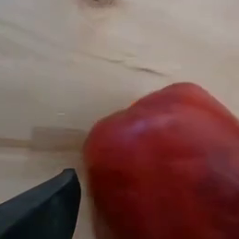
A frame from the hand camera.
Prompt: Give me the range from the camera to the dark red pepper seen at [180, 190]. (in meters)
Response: 0.084

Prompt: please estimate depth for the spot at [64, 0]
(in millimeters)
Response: 137

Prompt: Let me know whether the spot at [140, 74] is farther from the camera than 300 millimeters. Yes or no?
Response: No.

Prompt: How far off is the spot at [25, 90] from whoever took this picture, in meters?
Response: 0.134

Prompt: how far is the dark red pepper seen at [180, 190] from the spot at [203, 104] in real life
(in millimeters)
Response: 31

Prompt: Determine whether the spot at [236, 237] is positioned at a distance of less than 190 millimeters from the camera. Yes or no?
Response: Yes.

